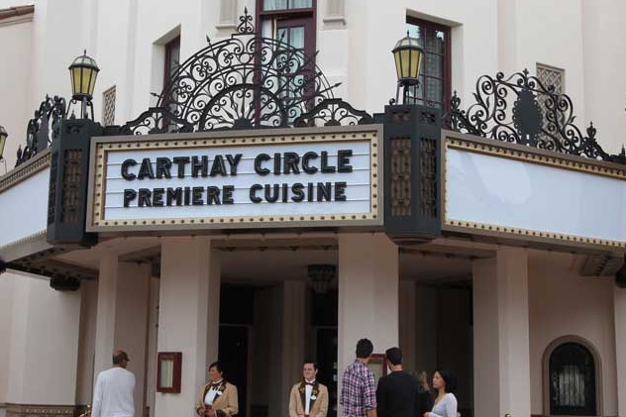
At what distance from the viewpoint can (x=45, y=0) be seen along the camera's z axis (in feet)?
66.6

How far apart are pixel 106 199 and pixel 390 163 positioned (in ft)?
12.8

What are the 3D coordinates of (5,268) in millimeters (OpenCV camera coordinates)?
(-5302, 1041, 16493)

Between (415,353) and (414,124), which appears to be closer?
(414,124)

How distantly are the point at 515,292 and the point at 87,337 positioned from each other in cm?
909

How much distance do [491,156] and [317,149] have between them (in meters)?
2.37

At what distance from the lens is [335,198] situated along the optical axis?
1198 cm

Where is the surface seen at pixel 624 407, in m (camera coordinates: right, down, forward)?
(5.30, 3.39, 16.27)

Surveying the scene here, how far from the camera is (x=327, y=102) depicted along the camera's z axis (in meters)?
12.4

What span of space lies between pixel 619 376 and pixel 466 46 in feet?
20.6

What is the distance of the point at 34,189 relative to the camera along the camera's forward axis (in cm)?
1421

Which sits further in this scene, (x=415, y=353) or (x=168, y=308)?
(x=415, y=353)

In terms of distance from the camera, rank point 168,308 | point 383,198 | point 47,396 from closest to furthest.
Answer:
point 383,198 < point 168,308 < point 47,396

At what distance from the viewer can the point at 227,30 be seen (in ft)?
48.9

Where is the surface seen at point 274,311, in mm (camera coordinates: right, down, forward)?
(-805, 2173, 20175)

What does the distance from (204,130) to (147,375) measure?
673 cm

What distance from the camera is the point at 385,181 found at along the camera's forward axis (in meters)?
11.8

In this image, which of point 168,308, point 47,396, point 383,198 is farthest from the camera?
point 47,396

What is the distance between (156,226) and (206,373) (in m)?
2.59

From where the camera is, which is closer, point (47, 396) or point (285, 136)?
point (285, 136)

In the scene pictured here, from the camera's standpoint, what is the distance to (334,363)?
19.9m

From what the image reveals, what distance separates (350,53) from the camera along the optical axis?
14450 mm

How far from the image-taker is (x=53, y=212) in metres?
12.9
